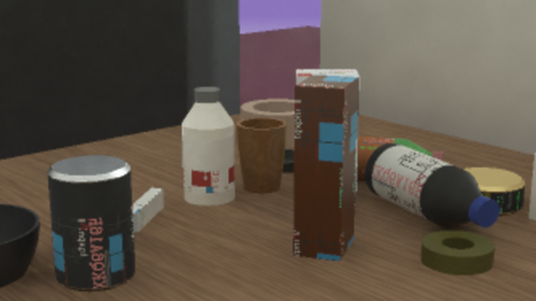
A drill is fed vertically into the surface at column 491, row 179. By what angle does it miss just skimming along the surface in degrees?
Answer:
89°
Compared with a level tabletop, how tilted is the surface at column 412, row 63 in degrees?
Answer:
90°
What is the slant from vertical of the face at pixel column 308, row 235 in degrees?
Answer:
0°
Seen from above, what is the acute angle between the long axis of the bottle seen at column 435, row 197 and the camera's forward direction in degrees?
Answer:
28°
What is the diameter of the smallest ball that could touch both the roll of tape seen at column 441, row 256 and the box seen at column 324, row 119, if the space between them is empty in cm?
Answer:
7 cm
